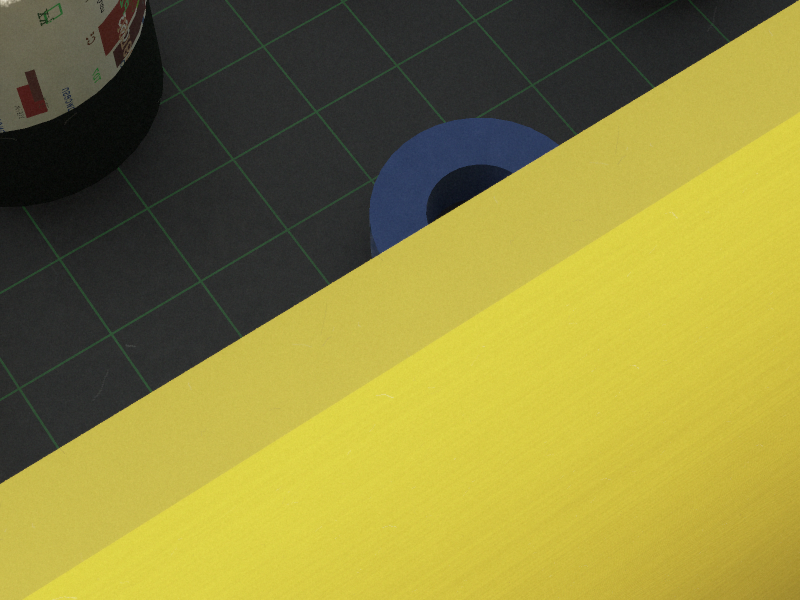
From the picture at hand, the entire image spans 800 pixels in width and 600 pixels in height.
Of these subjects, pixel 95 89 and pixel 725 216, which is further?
pixel 95 89

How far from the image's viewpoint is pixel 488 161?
51.5 centimetres

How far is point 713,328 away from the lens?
406mm

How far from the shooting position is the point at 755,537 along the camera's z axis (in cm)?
63.2

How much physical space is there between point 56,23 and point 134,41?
0.144 ft

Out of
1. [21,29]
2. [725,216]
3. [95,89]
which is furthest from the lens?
[95,89]

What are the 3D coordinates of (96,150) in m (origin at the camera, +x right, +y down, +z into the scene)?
(-0.090, -0.044, 0.523)

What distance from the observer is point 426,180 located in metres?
0.513

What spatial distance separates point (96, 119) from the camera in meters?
0.512

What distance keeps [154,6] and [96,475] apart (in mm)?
295

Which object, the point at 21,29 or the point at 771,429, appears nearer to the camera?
the point at 21,29

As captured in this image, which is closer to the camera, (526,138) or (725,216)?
(725,216)

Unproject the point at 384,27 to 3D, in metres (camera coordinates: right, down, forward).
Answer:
(-0.005, -0.087, 0.562)

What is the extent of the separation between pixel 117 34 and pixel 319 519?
0.201m

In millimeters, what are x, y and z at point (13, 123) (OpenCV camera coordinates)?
(-108, -49, 494)

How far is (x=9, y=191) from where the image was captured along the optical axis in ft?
1.719

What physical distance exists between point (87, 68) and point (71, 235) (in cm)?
5.9

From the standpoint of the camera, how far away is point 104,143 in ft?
1.717

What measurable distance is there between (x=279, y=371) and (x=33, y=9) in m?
0.188

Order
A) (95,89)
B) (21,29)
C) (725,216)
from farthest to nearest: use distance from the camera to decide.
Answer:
1. (95,89)
2. (21,29)
3. (725,216)

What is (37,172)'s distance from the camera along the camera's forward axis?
0.517m

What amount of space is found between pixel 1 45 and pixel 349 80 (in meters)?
0.126

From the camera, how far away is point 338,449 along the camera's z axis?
32.3 cm
